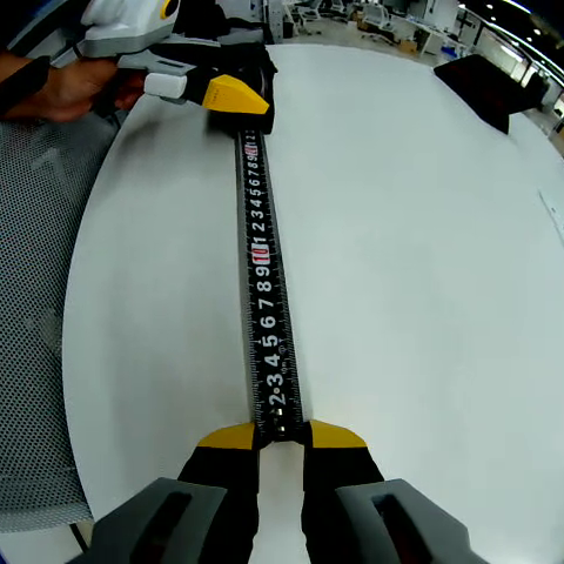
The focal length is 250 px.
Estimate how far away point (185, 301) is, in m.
0.144
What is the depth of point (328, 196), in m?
0.165
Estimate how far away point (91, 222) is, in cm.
16.6
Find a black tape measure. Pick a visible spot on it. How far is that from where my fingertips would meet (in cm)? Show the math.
Where the fingertips would meet: pixel (289, 413), depth: about 12.5 cm
Black tape measure: pixel (277, 411), depth: about 10.5 cm
Ahead = object depth - fingertip depth = 10.5 - 12.5 = -2.0 cm
Right of the fingertips: about -0.6 cm
Down from the fingertips: about -1.1 cm
Distance = sqrt(ahead^2 + right^2 + down^2) = sqrt((-2.0)^2 + (-0.6)^2 + (-1.1)^2) = 2.4 cm
